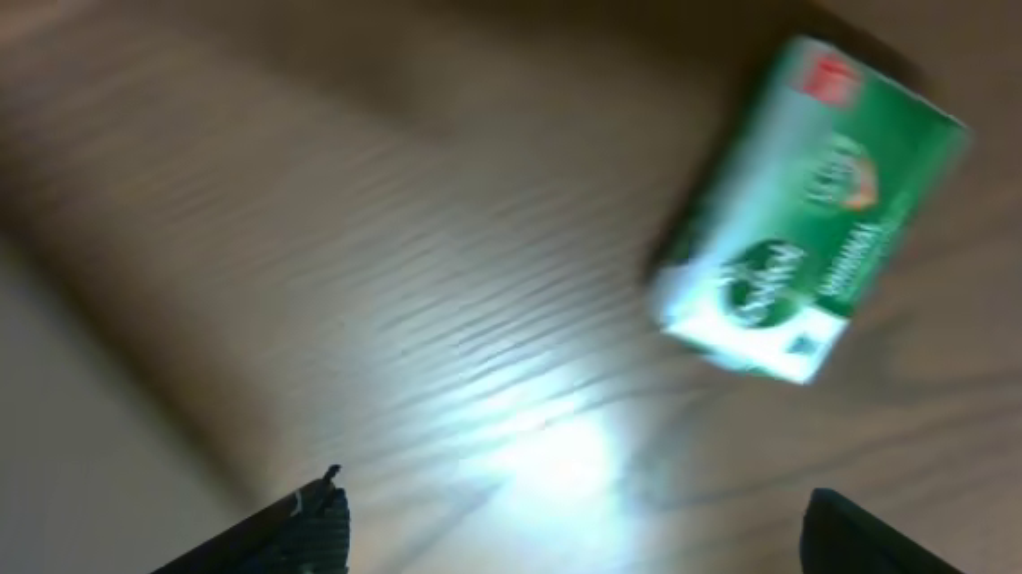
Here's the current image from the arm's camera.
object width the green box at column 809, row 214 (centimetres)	6.1
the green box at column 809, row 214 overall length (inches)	3.5
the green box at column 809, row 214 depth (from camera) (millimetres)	162
